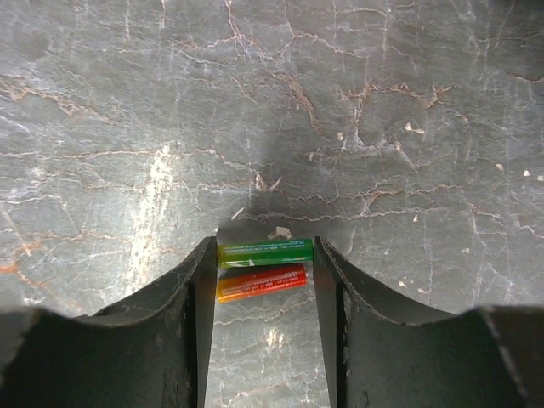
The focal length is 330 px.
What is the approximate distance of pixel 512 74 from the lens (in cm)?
14.8

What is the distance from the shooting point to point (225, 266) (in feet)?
0.486

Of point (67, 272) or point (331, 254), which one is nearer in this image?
point (331, 254)

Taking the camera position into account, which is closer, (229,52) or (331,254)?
(331,254)

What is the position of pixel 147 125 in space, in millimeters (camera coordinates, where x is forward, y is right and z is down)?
(150, -56, -36)

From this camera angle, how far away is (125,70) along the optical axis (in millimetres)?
146

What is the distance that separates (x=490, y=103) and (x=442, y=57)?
1.20 inches

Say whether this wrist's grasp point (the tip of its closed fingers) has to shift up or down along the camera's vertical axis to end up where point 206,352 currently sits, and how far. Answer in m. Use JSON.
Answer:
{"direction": "down", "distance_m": 0.033}

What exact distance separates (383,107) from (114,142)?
123 mm

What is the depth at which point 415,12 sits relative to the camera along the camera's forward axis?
143 millimetres

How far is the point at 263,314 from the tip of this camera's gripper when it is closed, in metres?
0.039

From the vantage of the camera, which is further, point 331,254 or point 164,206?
point 164,206

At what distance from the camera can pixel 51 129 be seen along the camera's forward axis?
0.491ft

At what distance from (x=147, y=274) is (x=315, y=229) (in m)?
0.084

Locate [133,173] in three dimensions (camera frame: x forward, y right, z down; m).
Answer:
(0.153, -0.063, -0.014)

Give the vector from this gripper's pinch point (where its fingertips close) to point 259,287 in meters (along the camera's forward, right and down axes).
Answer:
(0.002, -0.003, 0.020)

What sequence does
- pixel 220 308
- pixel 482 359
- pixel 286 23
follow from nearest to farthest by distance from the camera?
pixel 482 359, pixel 286 23, pixel 220 308

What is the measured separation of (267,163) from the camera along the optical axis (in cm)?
15.3

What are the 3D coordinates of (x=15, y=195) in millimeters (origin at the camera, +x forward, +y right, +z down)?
(154, -120, -4)

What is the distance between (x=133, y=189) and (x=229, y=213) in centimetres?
4.6

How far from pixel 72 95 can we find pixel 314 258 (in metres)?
0.129

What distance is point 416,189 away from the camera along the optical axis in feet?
0.510

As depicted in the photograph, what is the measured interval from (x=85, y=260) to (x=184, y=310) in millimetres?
100

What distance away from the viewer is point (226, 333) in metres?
0.166

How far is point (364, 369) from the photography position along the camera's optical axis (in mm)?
72

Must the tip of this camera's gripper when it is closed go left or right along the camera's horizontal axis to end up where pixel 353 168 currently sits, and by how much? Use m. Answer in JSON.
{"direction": "right", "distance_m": 0.040}

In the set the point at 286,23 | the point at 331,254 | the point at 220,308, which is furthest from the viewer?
the point at 220,308
